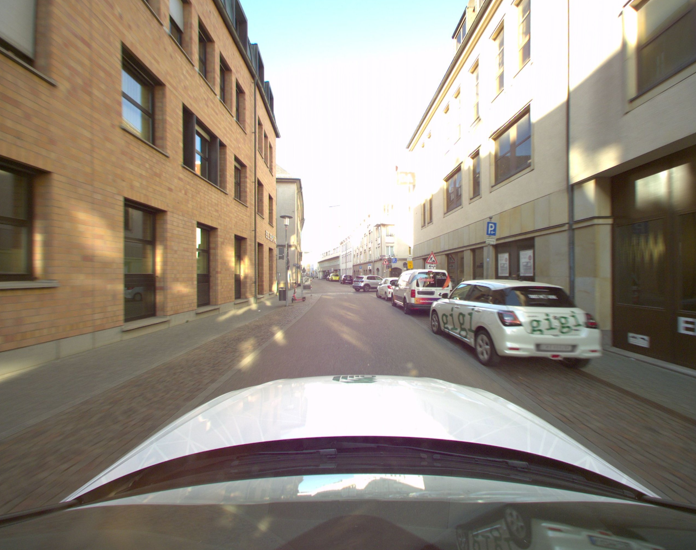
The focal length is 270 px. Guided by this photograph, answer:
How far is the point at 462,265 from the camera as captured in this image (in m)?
16.2

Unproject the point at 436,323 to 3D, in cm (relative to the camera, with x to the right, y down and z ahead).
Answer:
(232, 125, 690)

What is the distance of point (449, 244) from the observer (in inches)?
590

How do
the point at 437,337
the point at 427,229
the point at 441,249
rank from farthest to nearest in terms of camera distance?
the point at 427,229
the point at 441,249
the point at 437,337

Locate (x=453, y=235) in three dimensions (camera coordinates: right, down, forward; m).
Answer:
(5.74, -2.11, 14.37)

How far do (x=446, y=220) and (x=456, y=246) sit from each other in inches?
79.6

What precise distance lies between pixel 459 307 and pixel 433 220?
1259 cm

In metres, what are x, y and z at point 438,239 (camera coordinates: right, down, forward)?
(5.66, -2.20, 16.69)

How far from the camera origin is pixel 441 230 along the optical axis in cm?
1615

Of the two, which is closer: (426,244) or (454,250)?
(454,250)

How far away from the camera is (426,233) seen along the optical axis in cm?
1897

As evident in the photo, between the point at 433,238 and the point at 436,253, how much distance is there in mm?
1137

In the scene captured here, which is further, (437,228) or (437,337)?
(437,228)

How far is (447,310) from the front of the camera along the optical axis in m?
6.32

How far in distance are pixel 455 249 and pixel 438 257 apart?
2.64 m

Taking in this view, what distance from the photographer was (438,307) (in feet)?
22.2

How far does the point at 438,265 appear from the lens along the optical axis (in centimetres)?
1670

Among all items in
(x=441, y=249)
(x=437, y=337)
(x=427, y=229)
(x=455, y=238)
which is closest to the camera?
(x=437, y=337)

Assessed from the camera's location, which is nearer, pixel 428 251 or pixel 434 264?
pixel 434 264

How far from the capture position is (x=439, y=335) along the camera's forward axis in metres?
6.84

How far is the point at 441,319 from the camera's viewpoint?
264 inches

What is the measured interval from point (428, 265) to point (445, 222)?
2686mm

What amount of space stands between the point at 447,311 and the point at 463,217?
8519 millimetres
